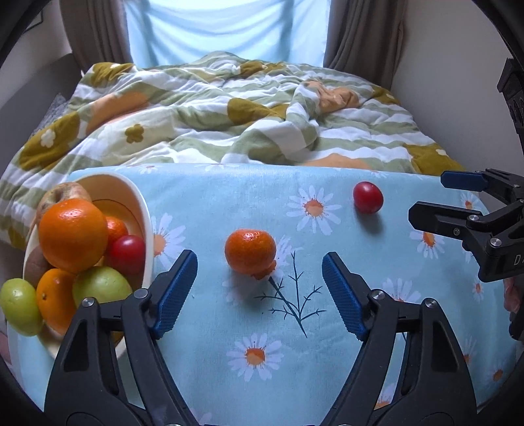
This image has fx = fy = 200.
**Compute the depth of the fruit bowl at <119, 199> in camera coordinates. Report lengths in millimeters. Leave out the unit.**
173

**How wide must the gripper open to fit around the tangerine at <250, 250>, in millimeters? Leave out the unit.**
36

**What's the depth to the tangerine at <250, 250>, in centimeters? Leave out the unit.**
13.5

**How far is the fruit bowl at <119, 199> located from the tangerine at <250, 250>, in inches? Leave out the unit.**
5.9

